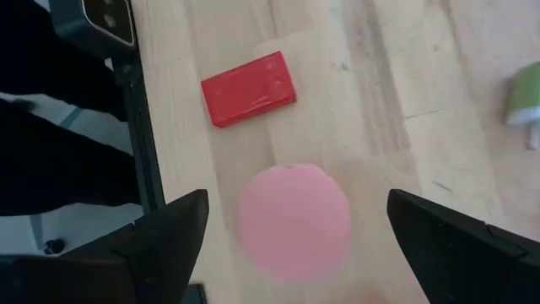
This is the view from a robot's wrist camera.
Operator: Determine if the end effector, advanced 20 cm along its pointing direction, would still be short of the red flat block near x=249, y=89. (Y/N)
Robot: N
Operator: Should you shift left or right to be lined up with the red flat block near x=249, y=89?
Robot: Left, as far as I can tell.
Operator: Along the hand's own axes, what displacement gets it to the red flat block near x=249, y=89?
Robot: It's 2.6 cm to the left, 3.1 cm up and 9.7 cm forward.
